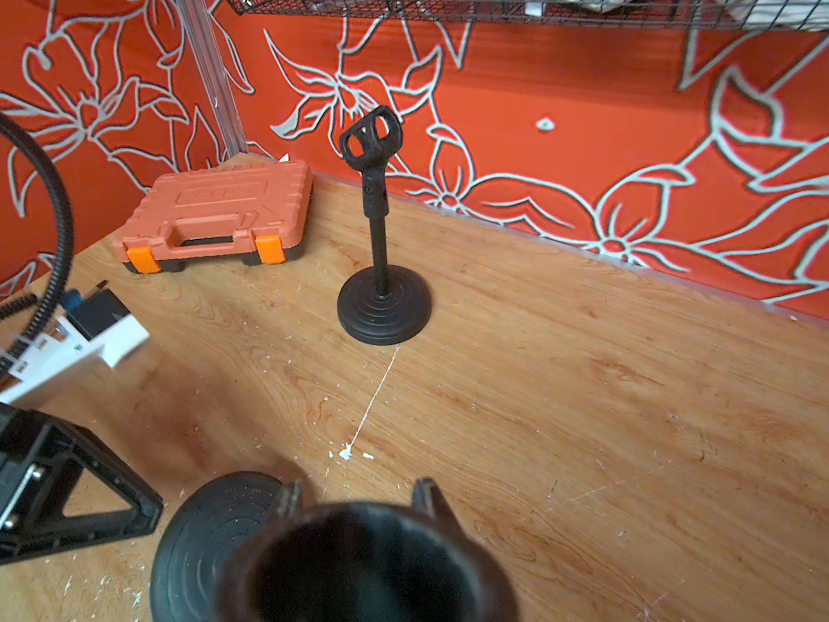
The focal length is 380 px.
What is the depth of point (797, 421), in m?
0.329
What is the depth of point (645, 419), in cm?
34.4
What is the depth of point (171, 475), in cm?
35.9
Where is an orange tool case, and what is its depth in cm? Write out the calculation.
Pixel: (217, 212)
Edges: (124, 225), (306, 210)
Size in pixels = √((306 − 124)² + (225 − 210)²) = 183 px
True size ≈ 27.2 cm
Distance = focal length × true size ÷ size in pixels = 380 × 27.2 ÷ 183 = 56.5 cm
